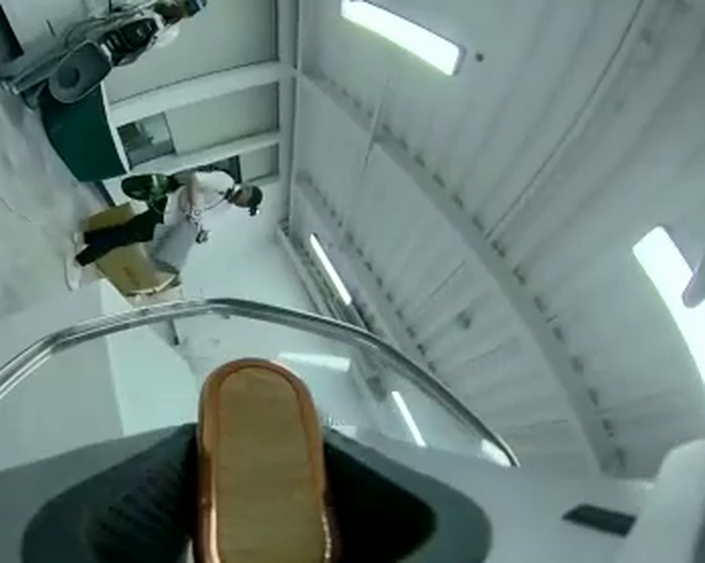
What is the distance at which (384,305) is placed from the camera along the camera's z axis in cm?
385.5

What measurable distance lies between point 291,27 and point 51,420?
397.3cm

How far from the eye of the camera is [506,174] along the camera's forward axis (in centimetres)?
198.1

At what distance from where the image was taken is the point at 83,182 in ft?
7.444

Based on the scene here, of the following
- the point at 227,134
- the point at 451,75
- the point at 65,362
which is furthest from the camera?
the point at 227,134

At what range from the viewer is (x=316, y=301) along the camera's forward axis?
4849mm

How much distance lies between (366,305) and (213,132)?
317.8cm

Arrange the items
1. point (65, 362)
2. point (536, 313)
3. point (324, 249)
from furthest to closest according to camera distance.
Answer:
point (324, 249), point (536, 313), point (65, 362)

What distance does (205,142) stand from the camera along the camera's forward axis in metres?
3.429

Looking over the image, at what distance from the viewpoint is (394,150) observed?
2641mm

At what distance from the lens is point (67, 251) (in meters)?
1.590

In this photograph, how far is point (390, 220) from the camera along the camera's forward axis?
326.6 centimetres

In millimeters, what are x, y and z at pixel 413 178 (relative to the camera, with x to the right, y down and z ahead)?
(514, -828, 2490)

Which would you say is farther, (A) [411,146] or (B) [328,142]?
(B) [328,142]

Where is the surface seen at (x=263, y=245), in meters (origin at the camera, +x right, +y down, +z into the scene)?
(-1.580, -0.667, 5.319)

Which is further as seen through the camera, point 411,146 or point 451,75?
point 411,146

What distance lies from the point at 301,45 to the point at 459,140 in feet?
6.907

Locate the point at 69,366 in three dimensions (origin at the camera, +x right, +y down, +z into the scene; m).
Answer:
(-0.923, 0.305, 0.715)

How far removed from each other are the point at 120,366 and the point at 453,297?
2689 millimetres

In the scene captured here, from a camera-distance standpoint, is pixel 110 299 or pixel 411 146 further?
pixel 411 146

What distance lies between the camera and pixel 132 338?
1.082 meters

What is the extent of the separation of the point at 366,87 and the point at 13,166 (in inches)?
116.45

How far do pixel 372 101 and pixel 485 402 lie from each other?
3048 mm
